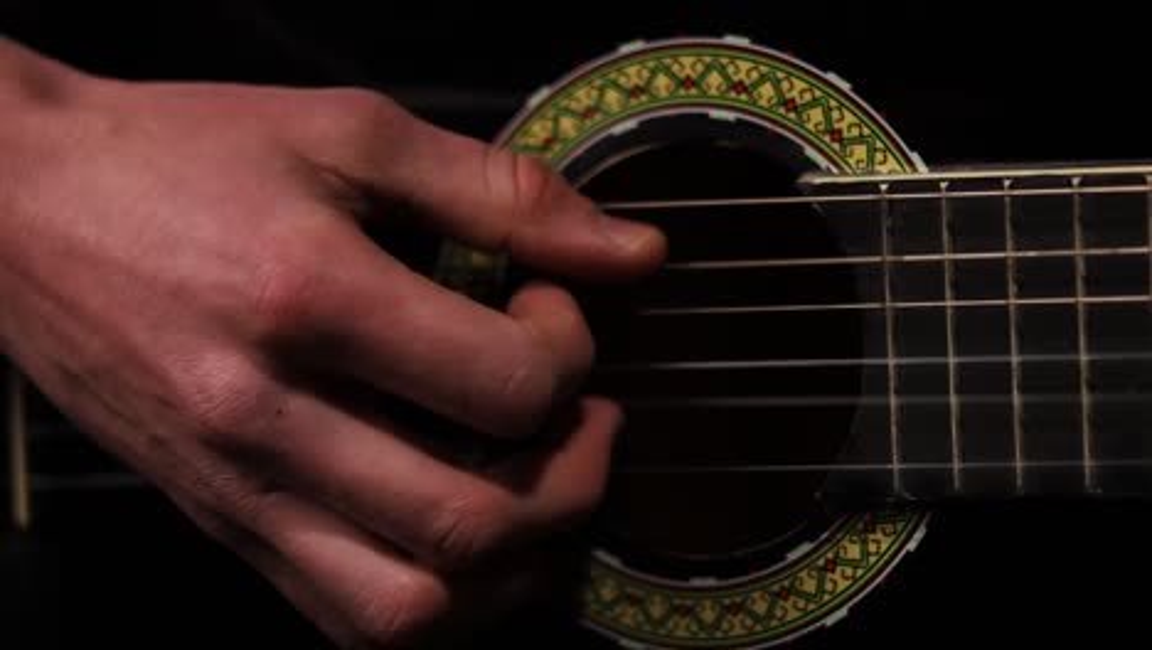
(1) Work out which of point (685, 400) and point (301, 249) is closer to the camera.
(A) point (301, 249)
(B) point (685, 400)
Solution: (A)
(2) How much distance separates the camera from the fret wire at pixel (951, 333)?
(A) 0.22 metres
(B) 0.33 metres
(C) 0.48 metres
Solution: (B)
(3) What's the range from the camera to the dark sound hole interior?
(A) 0.34 metres
(B) 0.53 metres
Solution: (A)
(4) Tell me how far it is between the fret wire at pixel (951, 333) and the dark sound hole interior at pixel (724, 405).
(A) 0.05 metres
(B) 0.03 metres
Solution: (A)
